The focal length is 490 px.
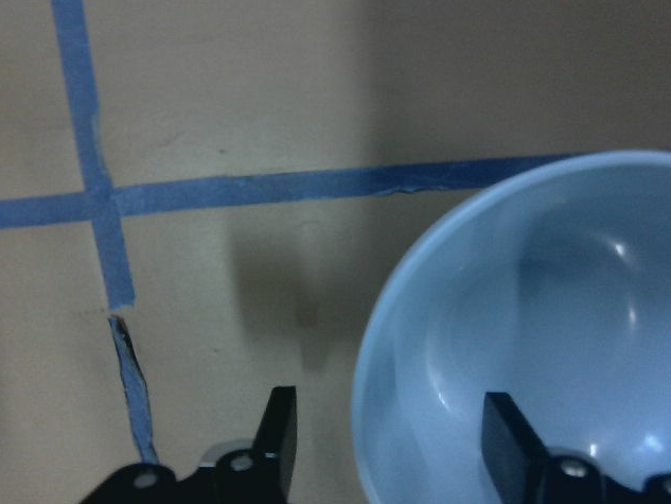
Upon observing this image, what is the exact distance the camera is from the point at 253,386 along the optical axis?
7.73 inches

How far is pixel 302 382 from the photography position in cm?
19.6

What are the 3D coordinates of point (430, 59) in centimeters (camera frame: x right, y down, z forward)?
(3.2, -6.5, 16.7)

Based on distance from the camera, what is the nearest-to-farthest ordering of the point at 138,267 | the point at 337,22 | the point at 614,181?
1. the point at 614,181
2. the point at 337,22
3. the point at 138,267

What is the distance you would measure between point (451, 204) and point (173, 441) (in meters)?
0.15

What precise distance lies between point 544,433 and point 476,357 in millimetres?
40

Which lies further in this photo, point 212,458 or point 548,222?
point 212,458

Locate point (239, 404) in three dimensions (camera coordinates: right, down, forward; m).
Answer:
(-0.039, 0.062, 0.198)

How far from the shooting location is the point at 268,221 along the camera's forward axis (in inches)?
7.08

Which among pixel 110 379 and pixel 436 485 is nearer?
pixel 436 485

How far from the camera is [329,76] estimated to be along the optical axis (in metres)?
0.17

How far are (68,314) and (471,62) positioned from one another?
0.17m

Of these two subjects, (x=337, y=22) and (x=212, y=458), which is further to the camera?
(x=212, y=458)

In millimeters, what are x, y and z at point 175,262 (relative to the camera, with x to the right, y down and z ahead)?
(-60, 4, 183)

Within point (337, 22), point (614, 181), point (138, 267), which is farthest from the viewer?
point (138, 267)

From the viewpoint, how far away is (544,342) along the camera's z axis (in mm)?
176

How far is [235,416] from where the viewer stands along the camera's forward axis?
20.0 cm

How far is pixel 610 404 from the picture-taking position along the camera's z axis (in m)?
0.17

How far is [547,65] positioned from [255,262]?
123 millimetres

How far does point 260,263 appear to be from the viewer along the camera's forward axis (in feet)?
0.60

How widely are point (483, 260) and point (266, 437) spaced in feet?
0.29

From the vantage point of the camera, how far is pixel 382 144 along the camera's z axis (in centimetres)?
17.3

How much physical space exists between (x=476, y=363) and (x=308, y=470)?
0.283 ft
